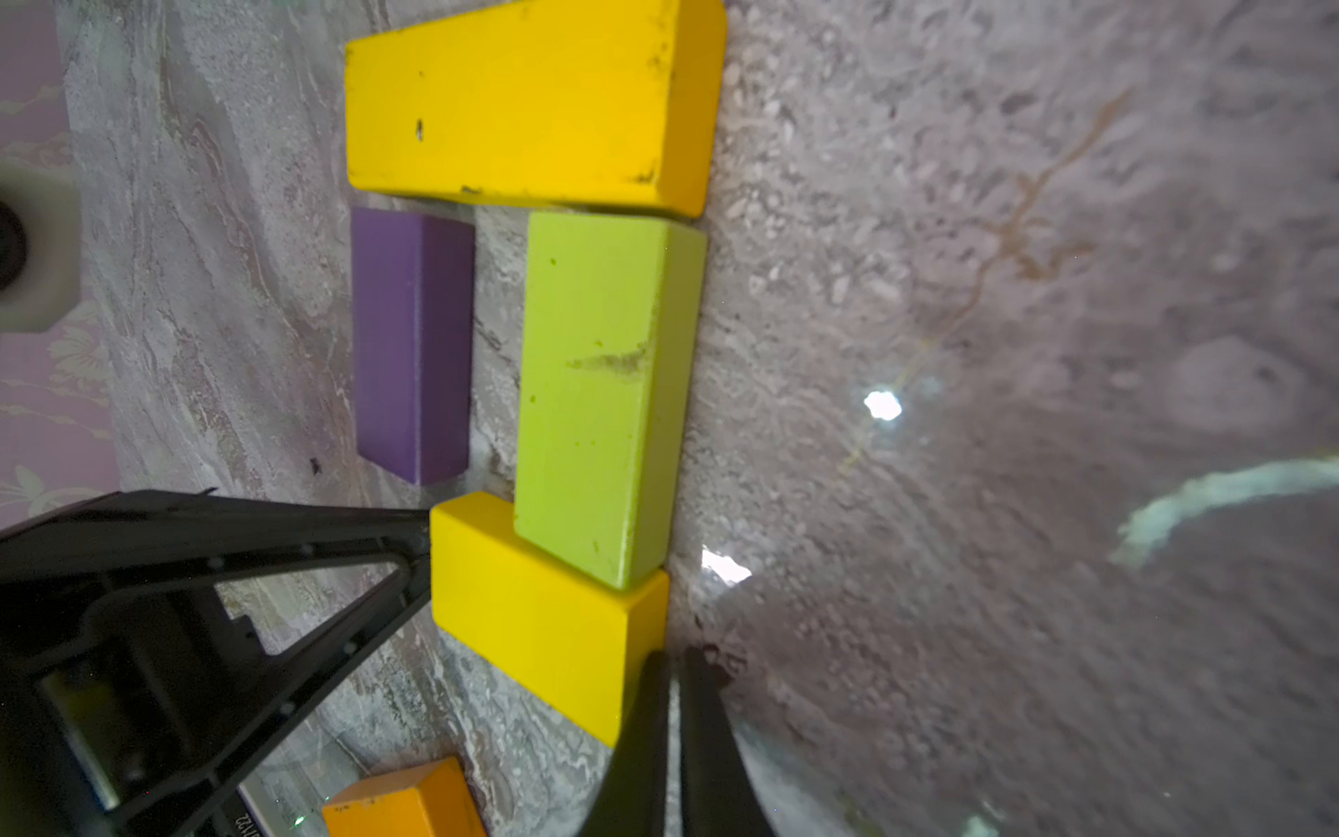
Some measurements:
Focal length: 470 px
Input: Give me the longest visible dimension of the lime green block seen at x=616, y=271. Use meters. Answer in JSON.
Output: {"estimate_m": 0.059}
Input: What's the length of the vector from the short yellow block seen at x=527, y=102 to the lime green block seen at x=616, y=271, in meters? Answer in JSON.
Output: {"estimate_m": 0.033}
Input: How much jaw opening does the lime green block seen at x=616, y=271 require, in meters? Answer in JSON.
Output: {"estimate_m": 0.032}
